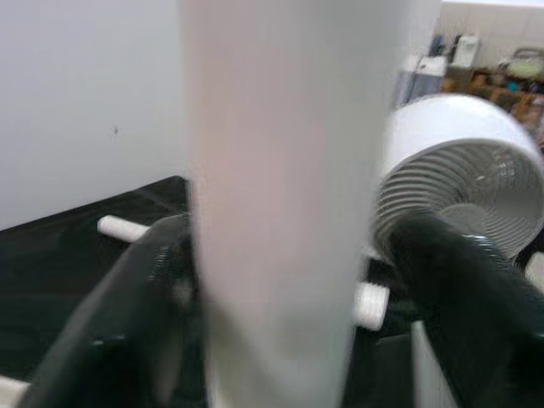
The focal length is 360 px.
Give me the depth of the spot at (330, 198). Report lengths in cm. 6.4 centimetres.
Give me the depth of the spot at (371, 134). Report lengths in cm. 6.2 centimetres.
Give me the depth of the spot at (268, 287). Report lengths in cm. 7.1 centimetres.
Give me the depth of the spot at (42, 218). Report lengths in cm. 53.9 centimetres.
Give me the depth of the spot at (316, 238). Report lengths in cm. 6.7 centimetres.
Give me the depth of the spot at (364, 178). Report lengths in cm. 6.6 centimetres.
